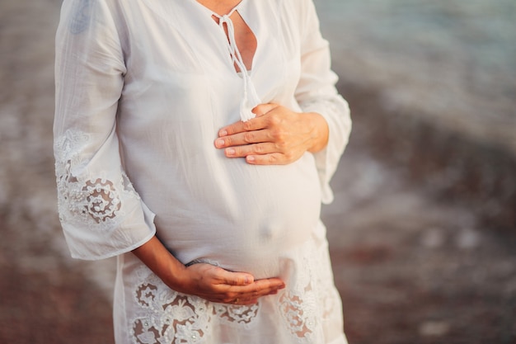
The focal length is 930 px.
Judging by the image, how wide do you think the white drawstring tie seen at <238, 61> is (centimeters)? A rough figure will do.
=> 1 centimeter
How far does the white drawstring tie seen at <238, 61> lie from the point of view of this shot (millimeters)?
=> 1503 millimeters.
